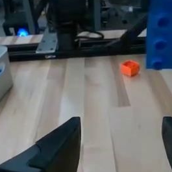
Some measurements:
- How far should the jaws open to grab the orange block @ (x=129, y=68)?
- 4.3 centimetres
